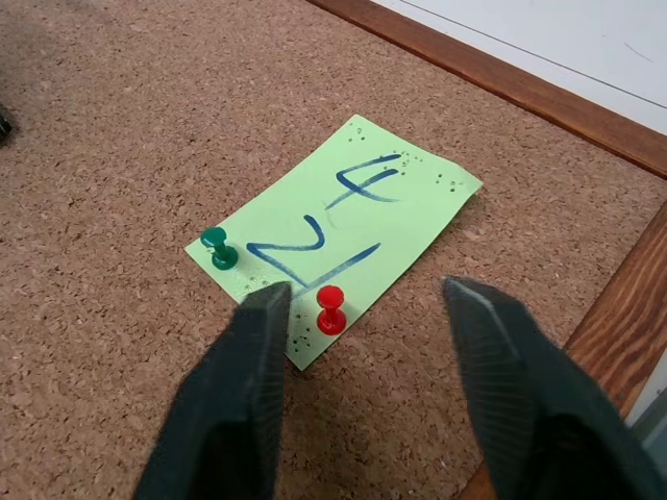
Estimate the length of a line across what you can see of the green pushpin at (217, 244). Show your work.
Physical span: about 1.4 cm
Edges: (208, 227), (230, 268)
Span in the image = sqrt((230 - 208)^2 + (268 - 227)^2) = 47 px
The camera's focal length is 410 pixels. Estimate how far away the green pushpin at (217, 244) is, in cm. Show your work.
Depth = focal length * physical span / span in the image = 410 * 1.4 / 47 = 12.2 cm
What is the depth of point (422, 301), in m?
0.113
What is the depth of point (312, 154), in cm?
14.1
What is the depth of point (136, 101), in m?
0.158
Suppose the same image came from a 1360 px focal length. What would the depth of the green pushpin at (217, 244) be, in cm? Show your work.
Depth = focal length * physical span / span in the image = 1360 * 1.4 / 47 = 40.5 cm
